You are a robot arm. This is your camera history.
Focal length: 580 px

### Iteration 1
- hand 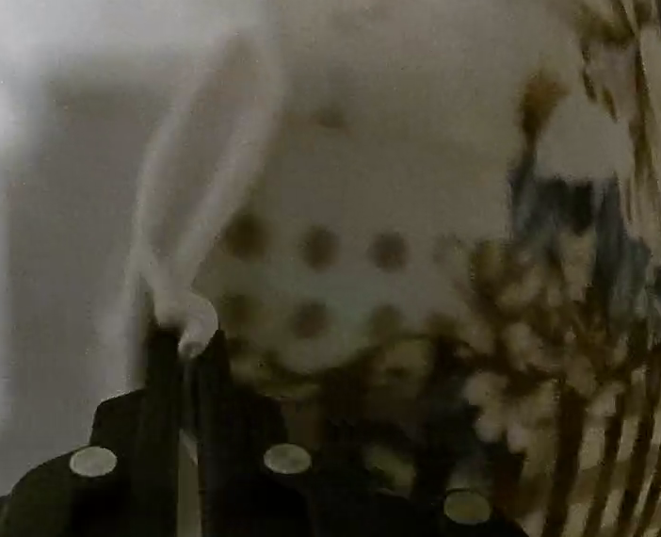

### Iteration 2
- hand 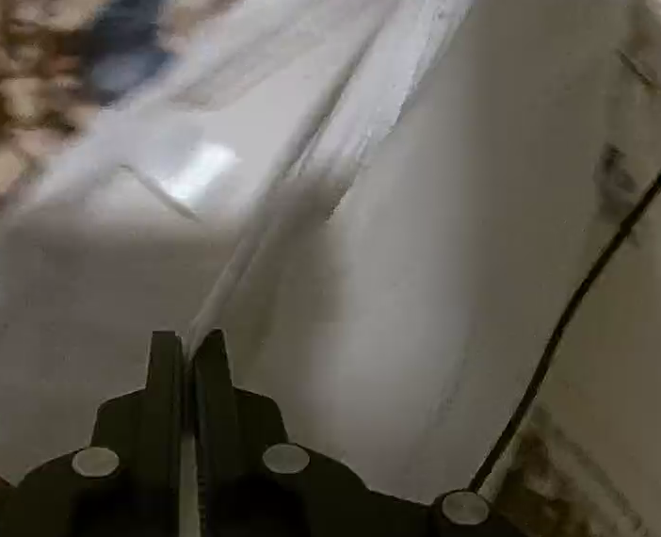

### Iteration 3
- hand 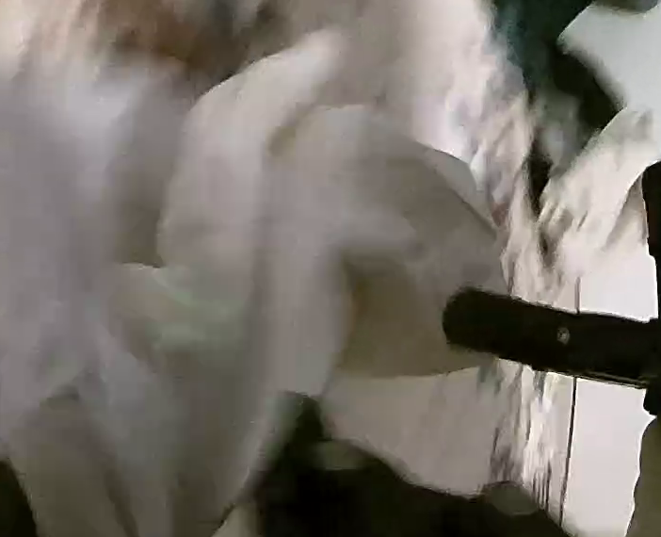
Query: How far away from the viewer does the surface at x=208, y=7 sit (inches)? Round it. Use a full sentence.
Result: The depth of the surface at x=208, y=7 is 11 inches.
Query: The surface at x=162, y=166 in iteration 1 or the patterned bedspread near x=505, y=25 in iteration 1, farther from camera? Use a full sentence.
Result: As for the surface at x=162, y=166 in iteration 1 and the patterned bedspread near x=505, y=25 in iteration 1, the farther away is the patterned bedspread near x=505, y=25 in iteration 1.
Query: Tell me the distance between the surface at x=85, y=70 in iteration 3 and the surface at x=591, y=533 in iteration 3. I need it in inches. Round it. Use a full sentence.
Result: Going straight from the surface at x=85, y=70 in iteration 3 to the surface at x=591, y=533 in iteration 3 covers 36 inches.
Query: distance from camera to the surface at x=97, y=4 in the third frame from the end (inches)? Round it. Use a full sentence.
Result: The surface at x=97, y=4 in the third frame from the end has a depth from the camera of 4 inches.
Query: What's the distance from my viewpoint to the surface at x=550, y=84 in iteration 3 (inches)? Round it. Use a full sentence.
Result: Measured from the camera, the surface at x=550, y=84 in iteration 3 is 26 inches away.
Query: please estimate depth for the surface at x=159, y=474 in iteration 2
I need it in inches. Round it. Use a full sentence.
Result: The surface at x=159, y=474 in iteration 2 lies at roughly 3 inches from the camera.
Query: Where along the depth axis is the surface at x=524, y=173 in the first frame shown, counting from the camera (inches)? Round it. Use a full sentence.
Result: The depth of the surface at x=524, y=173 in the first frame shown is 6 inches.
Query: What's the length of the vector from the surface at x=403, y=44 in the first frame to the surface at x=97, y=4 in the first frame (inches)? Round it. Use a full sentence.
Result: Taking depth into account, the surface at x=403, y=44 in the first frame and the surface at x=97, y=4 in the first frame are 3 inches apart.
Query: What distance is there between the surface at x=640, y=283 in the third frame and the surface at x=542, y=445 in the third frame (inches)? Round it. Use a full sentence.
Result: The straight-line distance between the surface at x=640, y=283 in the third frame and the surface at x=542, y=445 in the third frame is 11 inches.
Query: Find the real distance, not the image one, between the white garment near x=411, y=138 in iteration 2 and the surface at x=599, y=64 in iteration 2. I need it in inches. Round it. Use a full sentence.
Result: Measured point to point, the white garment near x=411, y=138 in iteration 2 and the surface at x=599, y=64 in iteration 2 are 7 inches apart.
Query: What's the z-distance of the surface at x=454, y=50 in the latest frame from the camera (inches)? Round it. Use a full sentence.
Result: The depth of the surface at x=454, y=50 in the latest frame is 20 inches.
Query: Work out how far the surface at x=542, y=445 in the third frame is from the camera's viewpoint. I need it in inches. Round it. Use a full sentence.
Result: Seen from the camera, the surface at x=542, y=445 in the third frame lies at a depth of 29 inches.
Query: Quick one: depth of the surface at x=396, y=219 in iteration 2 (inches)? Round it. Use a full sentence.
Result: In camera coordinates, the surface at x=396, y=219 in iteration 2 has a depth of 8 inches.
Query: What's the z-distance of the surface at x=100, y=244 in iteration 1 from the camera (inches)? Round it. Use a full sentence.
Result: The depth of the surface at x=100, y=244 in iteration 1 is 4 inches.
